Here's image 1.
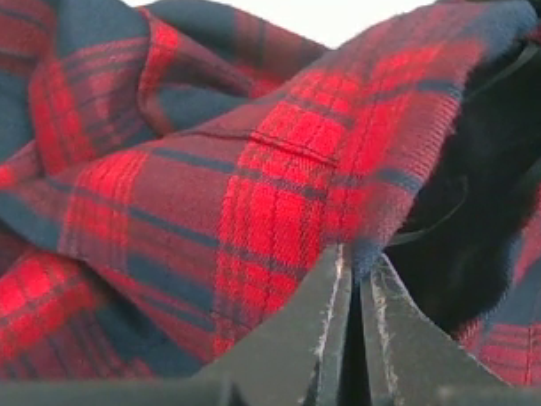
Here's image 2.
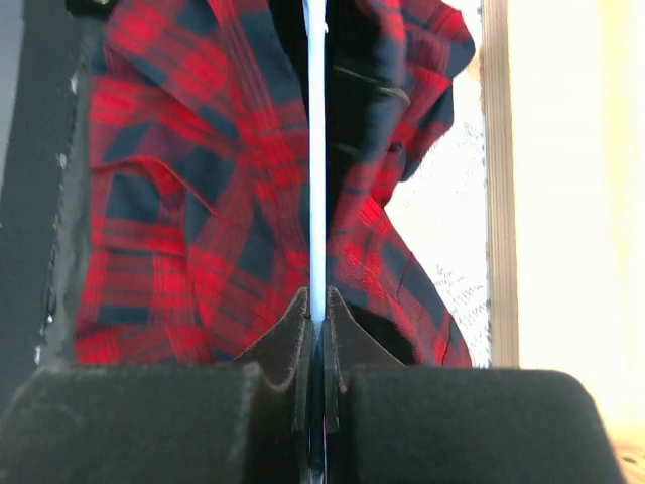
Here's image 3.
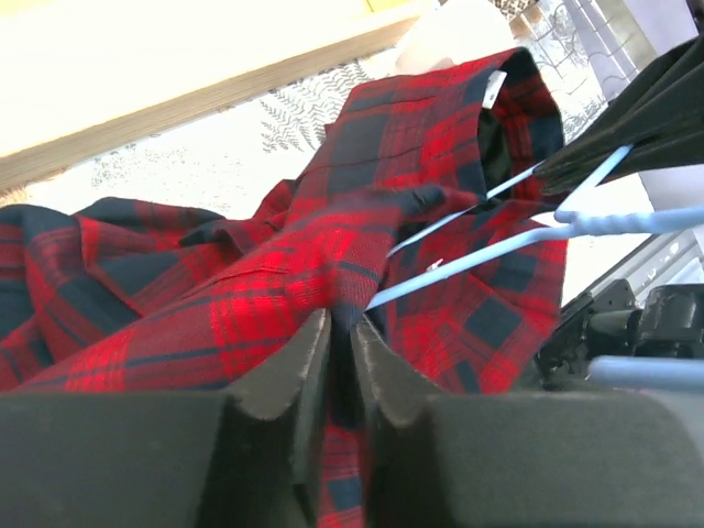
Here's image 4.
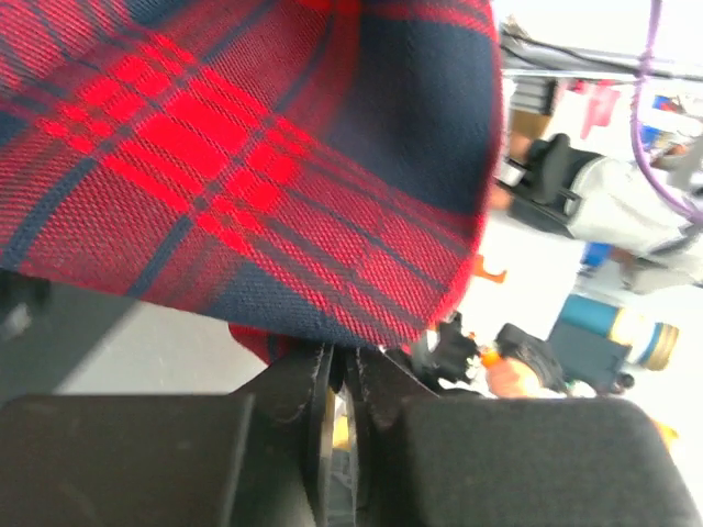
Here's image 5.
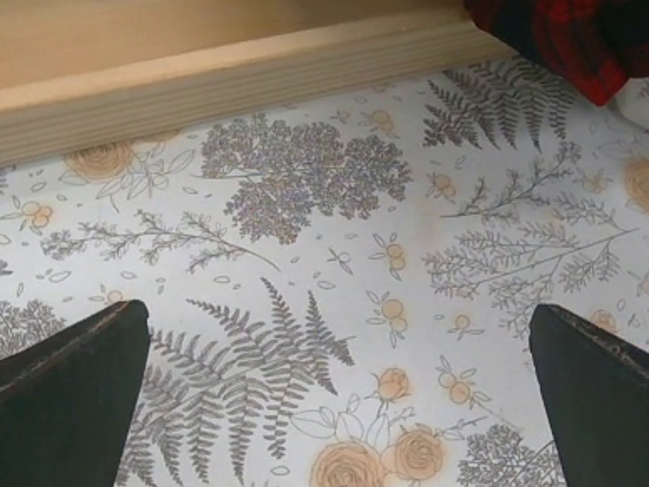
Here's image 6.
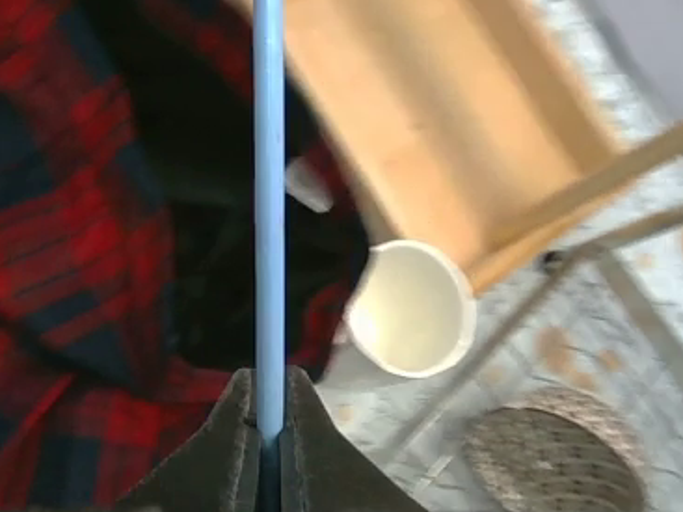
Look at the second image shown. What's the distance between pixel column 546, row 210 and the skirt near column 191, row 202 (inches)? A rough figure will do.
I'd say 13 inches.
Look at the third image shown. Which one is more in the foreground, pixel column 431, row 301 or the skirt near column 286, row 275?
The closer one is the skirt near column 286, row 275.
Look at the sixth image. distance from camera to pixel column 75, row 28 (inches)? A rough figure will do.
Around 15 inches.
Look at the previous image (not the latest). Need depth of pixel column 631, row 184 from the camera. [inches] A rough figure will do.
Looks like 18 inches.
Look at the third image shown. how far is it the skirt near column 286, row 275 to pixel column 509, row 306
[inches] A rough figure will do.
13 inches
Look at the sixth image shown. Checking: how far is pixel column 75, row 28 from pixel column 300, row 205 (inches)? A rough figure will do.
Best guess: 6 inches.
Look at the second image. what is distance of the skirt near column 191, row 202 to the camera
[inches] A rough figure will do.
13 inches from the camera.
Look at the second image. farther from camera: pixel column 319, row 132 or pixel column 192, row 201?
It's pixel column 192, row 201.
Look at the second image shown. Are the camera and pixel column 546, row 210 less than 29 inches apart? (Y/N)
Y
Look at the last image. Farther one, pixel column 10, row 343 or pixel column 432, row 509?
The farther one is pixel column 432, row 509.
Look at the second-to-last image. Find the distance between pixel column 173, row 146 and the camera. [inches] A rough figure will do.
Depth: 16 inches.
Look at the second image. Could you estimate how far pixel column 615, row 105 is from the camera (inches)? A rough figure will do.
Close to 16 inches.
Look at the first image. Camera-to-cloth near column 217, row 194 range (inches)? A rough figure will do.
Roughly 7 inches.
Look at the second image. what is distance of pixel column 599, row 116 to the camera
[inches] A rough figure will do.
Roughly 16 inches.
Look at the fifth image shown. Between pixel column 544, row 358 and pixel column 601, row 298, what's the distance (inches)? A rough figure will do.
The distance is about 12 inches.
